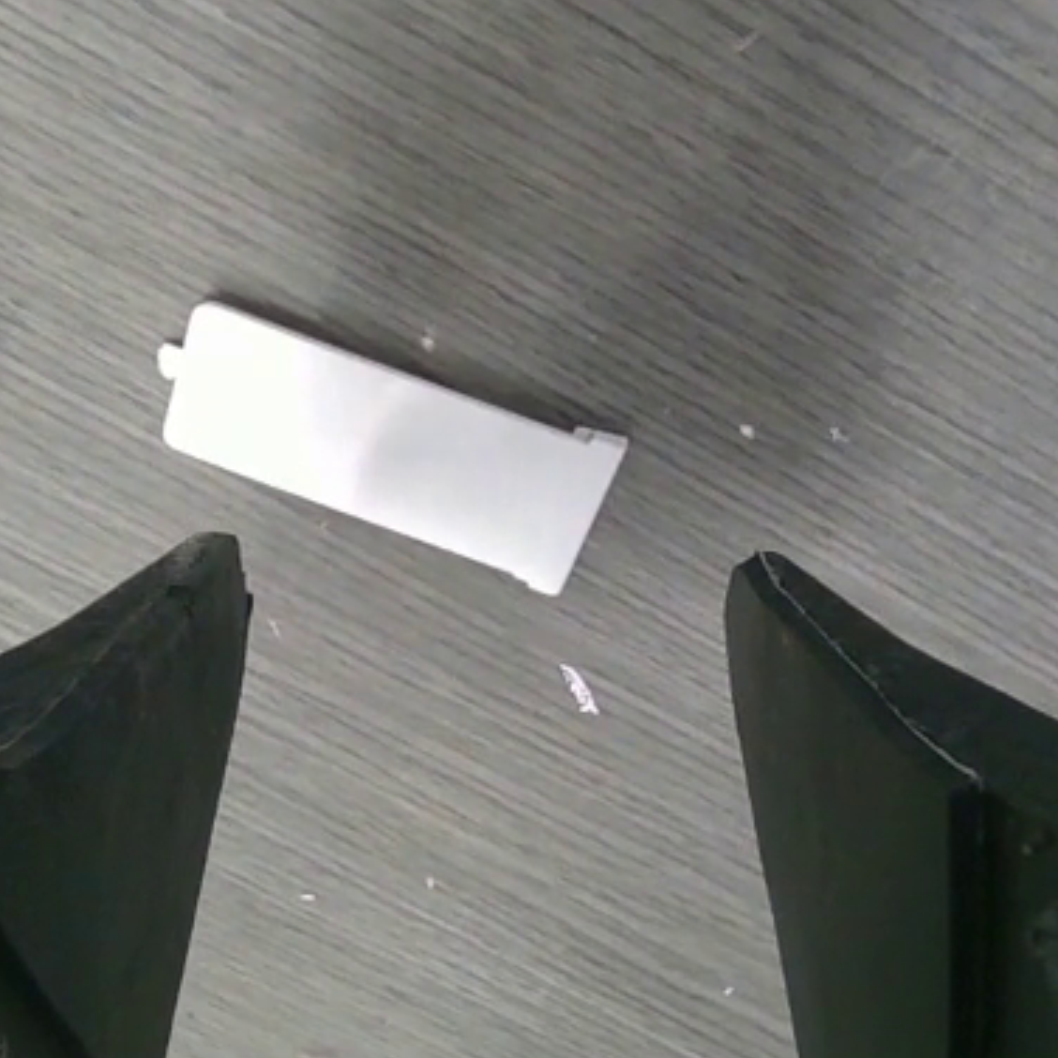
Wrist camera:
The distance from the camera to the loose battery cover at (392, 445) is 17.0 cm.
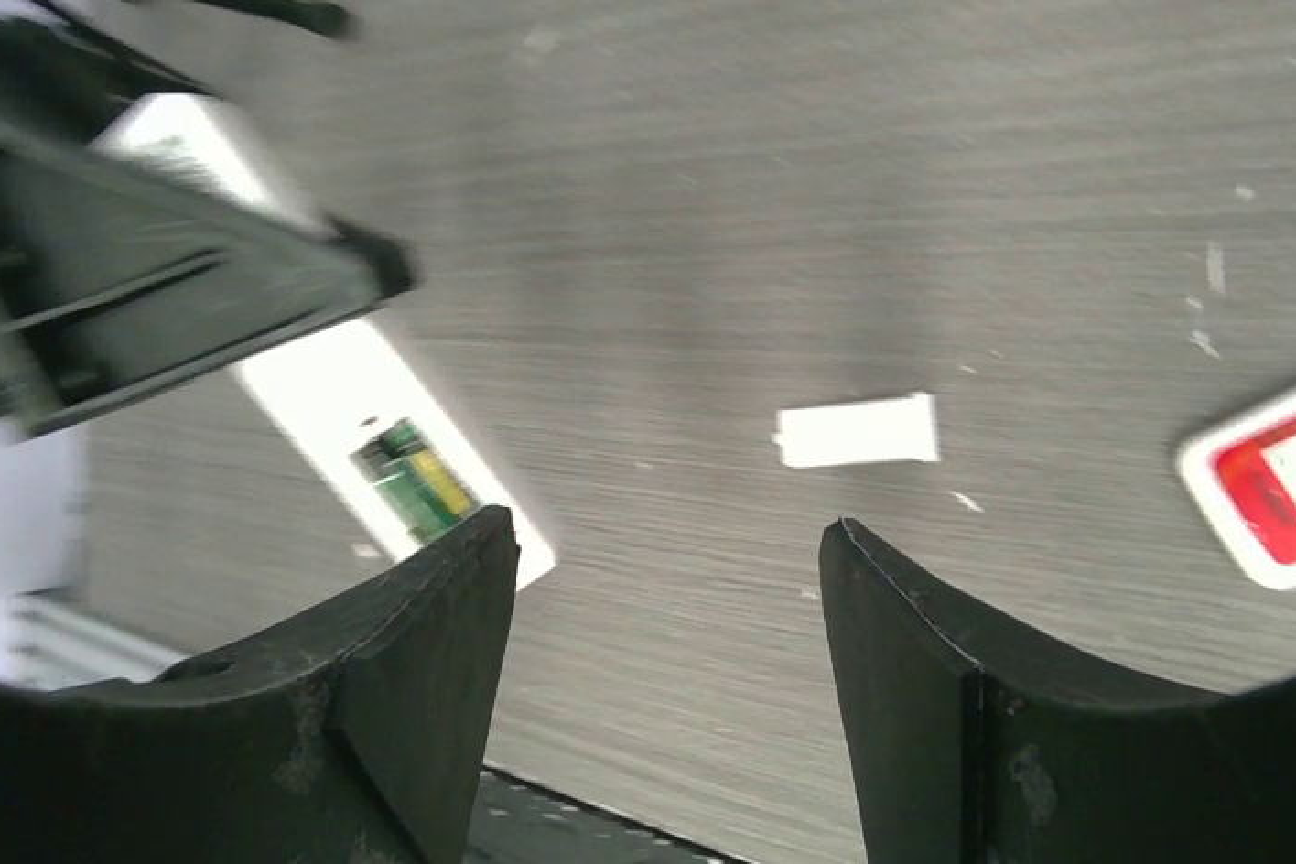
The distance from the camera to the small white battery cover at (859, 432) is 32.0 cm.
